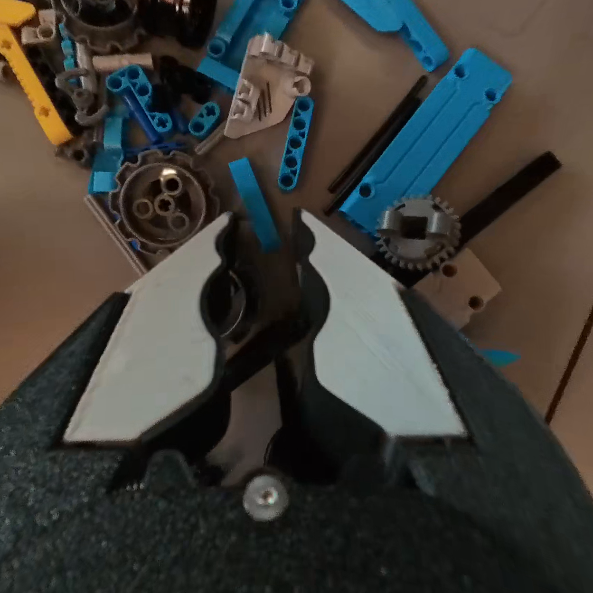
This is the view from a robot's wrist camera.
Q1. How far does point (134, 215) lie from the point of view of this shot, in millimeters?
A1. Roughly 137 mm from the viewpoint.

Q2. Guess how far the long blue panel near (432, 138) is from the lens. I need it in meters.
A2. Roughly 0.153 m from the viewpoint.

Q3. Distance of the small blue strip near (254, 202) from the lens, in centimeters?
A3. The small blue strip near (254, 202) sits about 14.9 cm away.

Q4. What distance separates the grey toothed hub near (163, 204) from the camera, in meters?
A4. Maybe 0.140 m.

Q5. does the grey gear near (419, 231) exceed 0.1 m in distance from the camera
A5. yep

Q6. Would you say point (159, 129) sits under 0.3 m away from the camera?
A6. yep

